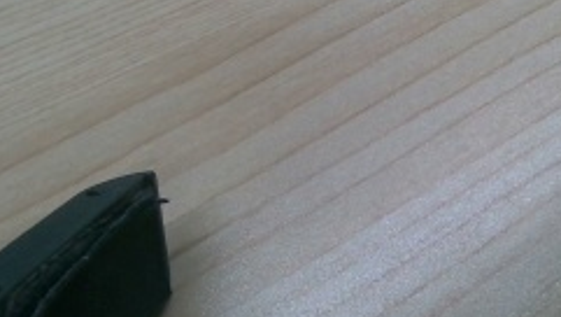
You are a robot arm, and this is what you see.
I'd like the distance from the camera to the spot at pixel (199, 206). (Unit: metres)
Answer: approx. 0.107 m
Say the depth of the spot at pixel (399, 301). (Unit: metres)
Answer: approx. 0.092 m
Which of the spot at pixel (371, 141) or the spot at pixel (75, 215) is the shorter distance from the camera?
Answer: the spot at pixel (75, 215)
What depth would a depth sensor at the camera report for the spot at pixel (329, 243)? (Unit: metres)
Answer: approx. 0.099 m
Compute the depth of the spot at pixel (338, 57) in camera coordinates. (Unit: metres)
Answer: approx. 0.119 m
